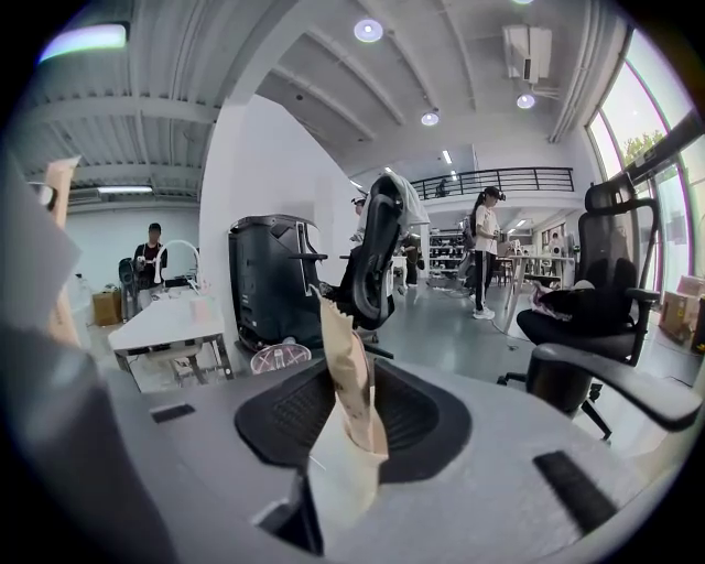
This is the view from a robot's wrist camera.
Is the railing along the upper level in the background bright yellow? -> No, the railing along the upper level is black.
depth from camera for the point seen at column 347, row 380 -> 8 centimeters.
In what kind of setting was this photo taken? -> It was taken inside a large, open workspace with a high ceiling and large windows.
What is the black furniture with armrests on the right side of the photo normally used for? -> Sitting on
